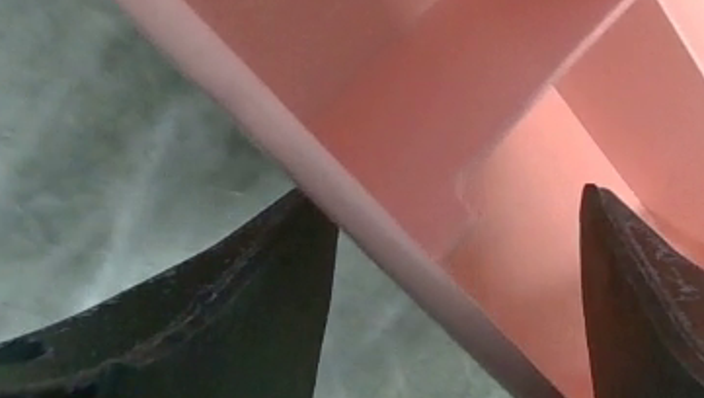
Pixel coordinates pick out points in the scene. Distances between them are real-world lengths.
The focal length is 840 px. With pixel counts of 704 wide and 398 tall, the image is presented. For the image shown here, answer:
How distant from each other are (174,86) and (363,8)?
4.2cm

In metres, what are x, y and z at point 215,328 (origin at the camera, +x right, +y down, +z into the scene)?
(-0.013, 0.013, 0.089)

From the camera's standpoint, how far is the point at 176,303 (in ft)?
0.312

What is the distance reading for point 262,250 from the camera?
0.363 feet

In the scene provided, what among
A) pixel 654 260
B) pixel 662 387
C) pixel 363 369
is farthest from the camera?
pixel 363 369

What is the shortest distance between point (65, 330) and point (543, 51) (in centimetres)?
8.5

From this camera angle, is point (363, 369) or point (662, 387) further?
point (363, 369)

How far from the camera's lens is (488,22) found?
158mm

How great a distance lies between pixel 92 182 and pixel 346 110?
5.2 centimetres

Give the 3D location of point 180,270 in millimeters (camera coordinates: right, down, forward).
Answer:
(-20, 8, 106)

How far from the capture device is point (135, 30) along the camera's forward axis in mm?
173

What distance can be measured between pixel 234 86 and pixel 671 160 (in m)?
0.117

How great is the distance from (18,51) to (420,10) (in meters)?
0.079

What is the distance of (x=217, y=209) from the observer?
18.9 centimetres

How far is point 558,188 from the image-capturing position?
0.199 meters

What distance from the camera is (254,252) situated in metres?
0.110

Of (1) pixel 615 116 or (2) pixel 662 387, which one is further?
(1) pixel 615 116

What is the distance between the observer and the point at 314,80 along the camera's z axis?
176 mm

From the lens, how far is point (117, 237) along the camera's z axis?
0.183m

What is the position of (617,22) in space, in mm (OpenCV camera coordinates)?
(51, -34, 153)

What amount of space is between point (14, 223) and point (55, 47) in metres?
0.035

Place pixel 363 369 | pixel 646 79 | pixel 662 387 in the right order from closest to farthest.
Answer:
pixel 662 387
pixel 646 79
pixel 363 369
